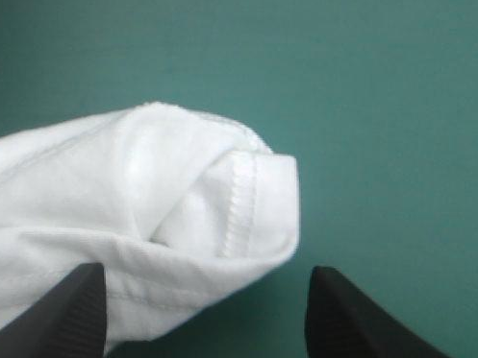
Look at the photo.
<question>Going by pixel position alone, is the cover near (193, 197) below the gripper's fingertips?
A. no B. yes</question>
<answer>A. no</answer>
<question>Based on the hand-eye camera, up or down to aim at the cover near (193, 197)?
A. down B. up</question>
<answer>B. up</answer>
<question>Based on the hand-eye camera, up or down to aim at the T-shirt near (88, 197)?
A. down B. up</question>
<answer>B. up</answer>
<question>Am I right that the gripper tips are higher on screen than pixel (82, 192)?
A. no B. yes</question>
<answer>A. no</answer>
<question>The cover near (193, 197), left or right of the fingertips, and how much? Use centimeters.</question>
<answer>0.4 cm left</answer>
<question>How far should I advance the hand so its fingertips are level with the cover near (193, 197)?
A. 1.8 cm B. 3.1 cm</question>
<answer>A. 1.8 cm</answer>
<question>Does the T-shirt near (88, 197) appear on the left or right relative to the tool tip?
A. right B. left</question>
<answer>B. left</answer>
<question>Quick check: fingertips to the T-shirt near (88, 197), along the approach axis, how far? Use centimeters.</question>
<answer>1.5 cm</answer>
